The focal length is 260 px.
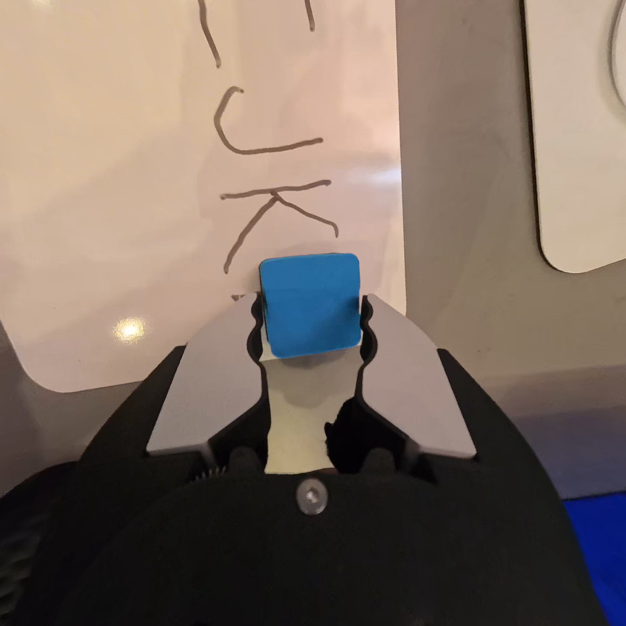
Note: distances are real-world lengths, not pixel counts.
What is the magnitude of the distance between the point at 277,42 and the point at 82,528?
7.39 inches

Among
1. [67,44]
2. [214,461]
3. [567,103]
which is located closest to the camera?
[214,461]

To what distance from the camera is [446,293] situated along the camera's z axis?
0.552ft

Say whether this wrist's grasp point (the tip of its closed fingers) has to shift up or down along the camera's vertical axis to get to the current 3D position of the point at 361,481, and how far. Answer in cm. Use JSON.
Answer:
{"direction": "down", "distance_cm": 4.2}

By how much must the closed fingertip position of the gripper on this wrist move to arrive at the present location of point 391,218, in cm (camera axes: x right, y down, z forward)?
(4.7, -4.7, 0.8)

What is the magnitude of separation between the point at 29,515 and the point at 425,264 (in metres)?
0.283

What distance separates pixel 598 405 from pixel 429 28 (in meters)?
0.280

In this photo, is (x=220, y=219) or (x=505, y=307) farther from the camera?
(x=505, y=307)

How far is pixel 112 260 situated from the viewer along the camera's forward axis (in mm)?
142

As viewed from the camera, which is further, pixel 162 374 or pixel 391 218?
pixel 391 218

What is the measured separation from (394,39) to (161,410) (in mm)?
191

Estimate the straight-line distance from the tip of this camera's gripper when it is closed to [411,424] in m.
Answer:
0.089

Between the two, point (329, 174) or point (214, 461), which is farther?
point (329, 174)

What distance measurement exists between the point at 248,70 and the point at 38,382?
8.12 inches

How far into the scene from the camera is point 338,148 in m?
0.140

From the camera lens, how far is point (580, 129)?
0.488 feet

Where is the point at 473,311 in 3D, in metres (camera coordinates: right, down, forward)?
(0.106, -0.001, 0.174)

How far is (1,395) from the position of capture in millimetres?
153

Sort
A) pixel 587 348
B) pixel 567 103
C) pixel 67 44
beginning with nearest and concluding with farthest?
1. pixel 67 44
2. pixel 567 103
3. pixel 587 348

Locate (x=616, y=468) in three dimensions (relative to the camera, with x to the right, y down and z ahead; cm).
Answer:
(26.0, 13.3, 22.5)

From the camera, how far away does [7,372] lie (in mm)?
150

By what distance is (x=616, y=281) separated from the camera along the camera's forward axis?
0.179 meters

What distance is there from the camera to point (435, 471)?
5.8 cm

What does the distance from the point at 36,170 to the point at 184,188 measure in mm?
68

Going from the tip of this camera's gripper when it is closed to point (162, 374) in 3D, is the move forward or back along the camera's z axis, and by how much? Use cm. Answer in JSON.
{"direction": "back", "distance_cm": 6.5}

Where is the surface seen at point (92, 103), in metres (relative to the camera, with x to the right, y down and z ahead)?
(-0.104, -0.099, 0.124)

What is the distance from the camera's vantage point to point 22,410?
15.7 centimetres
